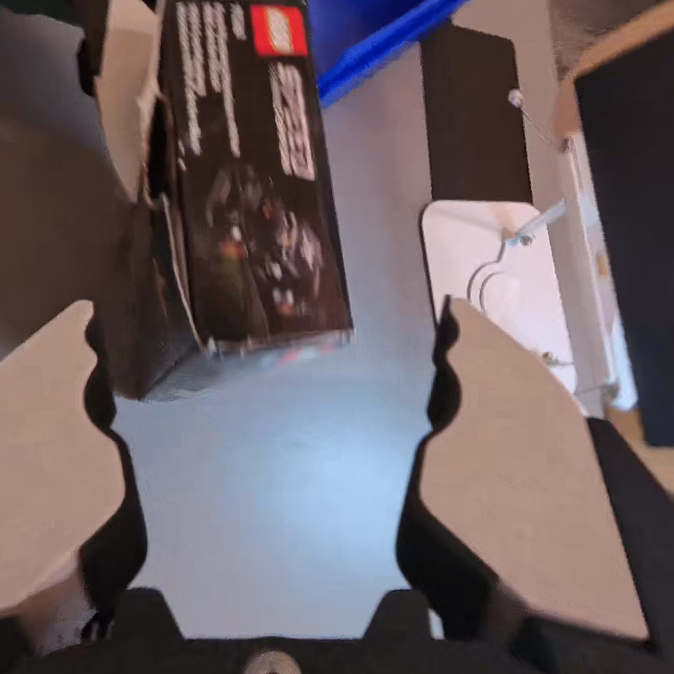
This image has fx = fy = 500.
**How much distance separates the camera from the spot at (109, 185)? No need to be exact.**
About 41 cm.

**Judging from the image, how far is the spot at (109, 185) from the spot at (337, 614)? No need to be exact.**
Looks like 42 cm.

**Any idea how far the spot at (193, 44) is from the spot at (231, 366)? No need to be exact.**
~12 cm

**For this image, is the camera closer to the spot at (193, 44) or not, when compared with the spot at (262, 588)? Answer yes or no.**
Yes

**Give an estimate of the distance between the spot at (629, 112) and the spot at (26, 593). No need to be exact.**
46 cm or so.

